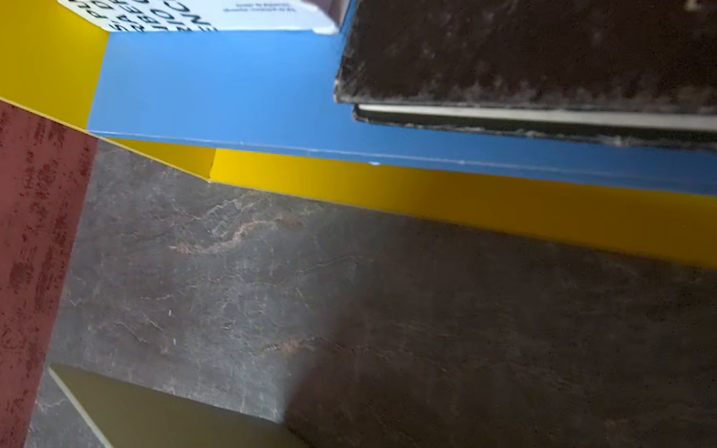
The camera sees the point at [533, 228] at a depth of 299 mm.
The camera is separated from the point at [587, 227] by 287 mm.
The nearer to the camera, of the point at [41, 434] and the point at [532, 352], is the point at [532, 352].
